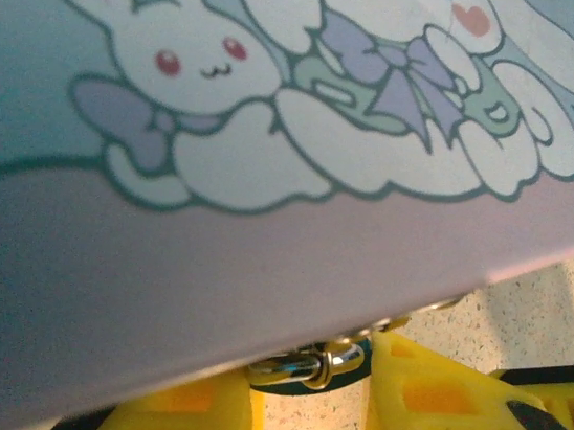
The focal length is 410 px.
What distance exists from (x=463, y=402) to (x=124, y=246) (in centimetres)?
5.9

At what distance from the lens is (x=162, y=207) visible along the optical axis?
0.044 m

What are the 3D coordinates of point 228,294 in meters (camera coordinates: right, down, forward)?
(-0.006, 0.009, 0.045)

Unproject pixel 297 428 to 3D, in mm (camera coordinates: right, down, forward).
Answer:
(4, 78, 150)

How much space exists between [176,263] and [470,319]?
0.712ft

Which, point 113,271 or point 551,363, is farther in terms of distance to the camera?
point 551,363

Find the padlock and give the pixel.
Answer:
(307, 365)

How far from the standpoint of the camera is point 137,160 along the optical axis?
0.044 m

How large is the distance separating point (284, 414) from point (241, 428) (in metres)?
0.094

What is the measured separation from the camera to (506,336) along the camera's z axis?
9.45 inches

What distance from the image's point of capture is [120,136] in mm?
43

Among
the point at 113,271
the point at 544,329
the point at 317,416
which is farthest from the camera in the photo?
the point at 544,329

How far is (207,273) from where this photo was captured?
0.044 metres

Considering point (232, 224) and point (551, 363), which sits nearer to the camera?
point (232, 224)

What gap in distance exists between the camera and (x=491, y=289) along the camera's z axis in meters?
0.237

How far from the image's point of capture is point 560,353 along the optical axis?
10.98 inches

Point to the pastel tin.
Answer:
[284, 112]

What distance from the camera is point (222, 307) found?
44 mm

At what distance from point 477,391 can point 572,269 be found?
312 mm
